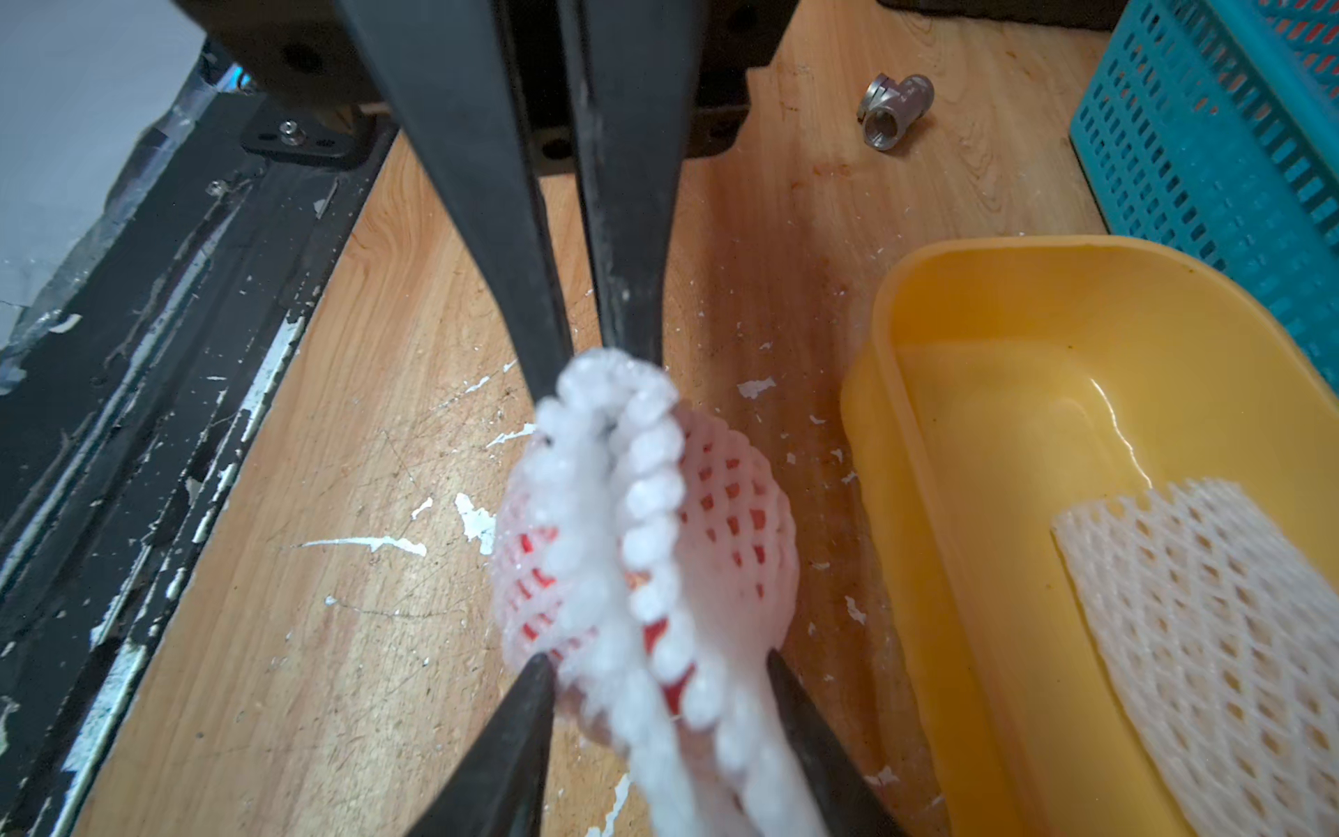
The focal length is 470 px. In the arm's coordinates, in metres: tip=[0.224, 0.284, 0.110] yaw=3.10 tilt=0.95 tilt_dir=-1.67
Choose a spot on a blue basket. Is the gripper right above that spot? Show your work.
Blue basket: pixel (1206, 120)
Going straight down, the gripper lands at: (658, 675)
Error right in the image ≈ 0.262 m
Error up in the image ≈ 0.222 m
Image right, in the arm's axes = (cos(yaw), sin(yaw)) = (cos(3.10), sin(3.10)) = (-0.999, 0.042)
Image up, in the arm's axes = (-sin(yaw), cos(yaw)) = (-0.042, -0.999)
Move = error right × image right + error up × image up = 0.262 × (-0.999, 0.042) + 0.222 × (-0.042, -0.999) = (-0.271, -0.211) m
Target = tip + move = (0.224, 0.284) + (-0.271, -0.211) = (-0.047, 0.073) m
Distance to move = √((-0.271)² + (-0.211)²) = 0.343 m
Lined up (within 0.02 m)? 0.343 ≥ 0.02, so no
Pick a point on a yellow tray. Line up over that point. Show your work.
Yellow tray: pixel (1067, 370)
Going straight down, the gripper lands at: (658, 675)
Error right in the image ≈ 0.219 m
Error up in the image ≈ 0.132 m
Image right, in the arm's axes = (cos(yaw), sin(yaw)) = (cos(3.10), sin(3.10)) = (-0.999, 0.042)
Image up, in the arm's axes = (-sin(yaw), cos(yaw)) = (-0.042, -0.999)
Move = error right × image right + error up × image up = 0.219 × (-0.999, 0.042) + 0.132 × (-0.042, -0.999) = (-0.224, -0.123) m
Target = tip + move = (0.224, 0.284) + (-0.224, -0.123) = (0.000, 0.161) m
Distance to move = √((-0.224)² + (-0.123)²) = 0.256 m
Already lined up (within 0.02 m)? 0.256 ≥ 0.02, so no
